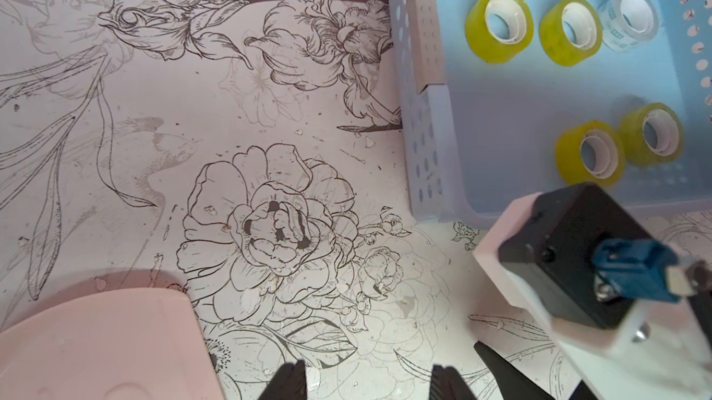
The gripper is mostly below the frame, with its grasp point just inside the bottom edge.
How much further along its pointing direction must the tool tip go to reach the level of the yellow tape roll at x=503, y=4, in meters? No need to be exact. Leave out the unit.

0.23

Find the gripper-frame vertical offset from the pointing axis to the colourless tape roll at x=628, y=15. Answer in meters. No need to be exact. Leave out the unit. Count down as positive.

-0.07

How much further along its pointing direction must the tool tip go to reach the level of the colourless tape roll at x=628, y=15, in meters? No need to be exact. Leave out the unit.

0.28

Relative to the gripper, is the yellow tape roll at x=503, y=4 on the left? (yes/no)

no

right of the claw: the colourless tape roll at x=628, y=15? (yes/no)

yes

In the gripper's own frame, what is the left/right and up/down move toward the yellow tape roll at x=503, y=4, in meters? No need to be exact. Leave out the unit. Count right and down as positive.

[0.10, -0.08]

